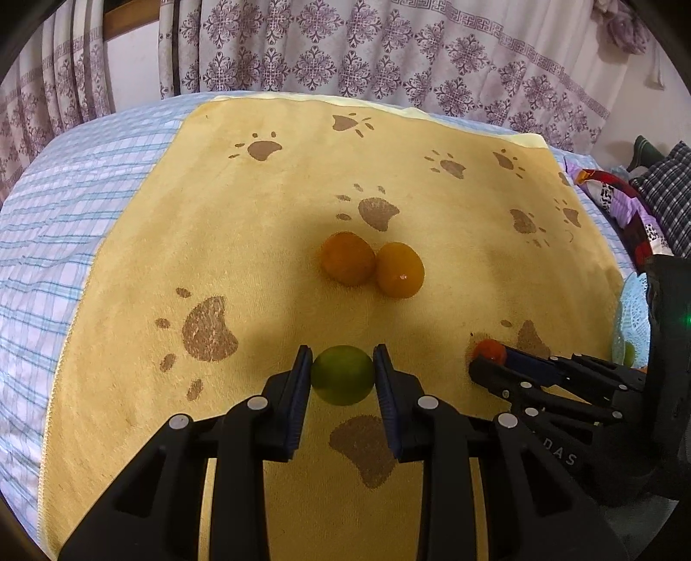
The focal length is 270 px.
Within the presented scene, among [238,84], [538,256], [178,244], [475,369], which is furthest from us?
[238,84]

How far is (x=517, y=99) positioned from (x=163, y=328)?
40.83 inches

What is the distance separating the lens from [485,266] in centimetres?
21.9

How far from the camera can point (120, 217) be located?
190 millimetres

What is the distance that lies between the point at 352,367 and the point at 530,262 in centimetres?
23.5

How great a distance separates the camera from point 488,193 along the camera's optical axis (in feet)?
0.931

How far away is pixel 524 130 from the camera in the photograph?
25.18 inches

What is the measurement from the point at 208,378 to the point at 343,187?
0.201m

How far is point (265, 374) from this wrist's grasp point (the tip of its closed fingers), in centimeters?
4.9

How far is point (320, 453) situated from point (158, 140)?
1.350ft

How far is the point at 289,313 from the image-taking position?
16.6 centimetres

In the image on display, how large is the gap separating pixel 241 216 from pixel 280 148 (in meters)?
0.121

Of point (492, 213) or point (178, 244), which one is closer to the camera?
point (178, 244)

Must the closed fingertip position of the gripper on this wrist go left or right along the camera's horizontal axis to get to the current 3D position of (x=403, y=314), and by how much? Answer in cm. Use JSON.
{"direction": "right", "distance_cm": 4.2}

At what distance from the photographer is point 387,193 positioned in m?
0.251

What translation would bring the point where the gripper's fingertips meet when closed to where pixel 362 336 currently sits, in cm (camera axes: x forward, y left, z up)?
(3.7, -1.3, 0.2)

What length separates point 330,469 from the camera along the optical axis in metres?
0.122

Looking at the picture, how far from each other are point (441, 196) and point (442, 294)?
12.7cm

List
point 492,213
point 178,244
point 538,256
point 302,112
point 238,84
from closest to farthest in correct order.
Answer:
point 178,244 → point 538,256 → point 492,213 → point 302,112 → point 238,84

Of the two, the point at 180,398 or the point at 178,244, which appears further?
the point at 178,244

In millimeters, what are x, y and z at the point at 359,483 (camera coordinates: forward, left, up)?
(119, -9, -112)

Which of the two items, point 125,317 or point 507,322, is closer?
point 125,317

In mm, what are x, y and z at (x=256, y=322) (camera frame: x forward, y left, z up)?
(159, 54, -23)

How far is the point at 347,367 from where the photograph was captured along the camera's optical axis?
0.107 meters

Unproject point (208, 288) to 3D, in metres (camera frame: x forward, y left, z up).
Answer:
(0.163, 0.090, -0.002)

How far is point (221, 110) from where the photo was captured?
0.977 feet

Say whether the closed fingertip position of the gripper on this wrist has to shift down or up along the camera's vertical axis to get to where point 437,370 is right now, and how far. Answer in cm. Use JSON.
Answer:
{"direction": "down", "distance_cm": 2.2}
